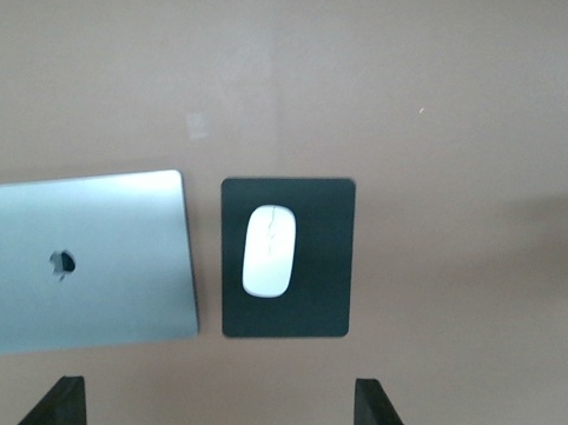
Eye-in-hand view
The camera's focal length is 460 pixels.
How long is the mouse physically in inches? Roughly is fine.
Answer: 5 inches
